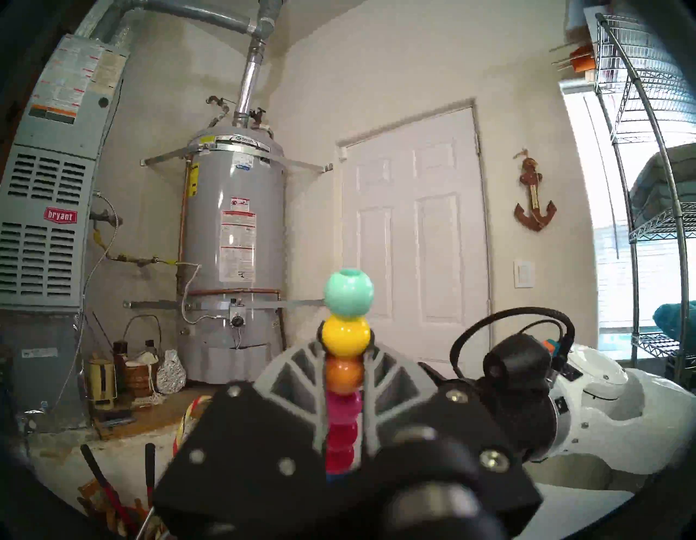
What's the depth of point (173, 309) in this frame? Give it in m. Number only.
1.439
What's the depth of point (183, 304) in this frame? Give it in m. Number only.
1.116
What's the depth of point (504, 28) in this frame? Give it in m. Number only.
1.070
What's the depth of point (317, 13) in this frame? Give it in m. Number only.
1.743
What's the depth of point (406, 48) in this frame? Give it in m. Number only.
1.409
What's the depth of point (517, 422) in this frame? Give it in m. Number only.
0.156
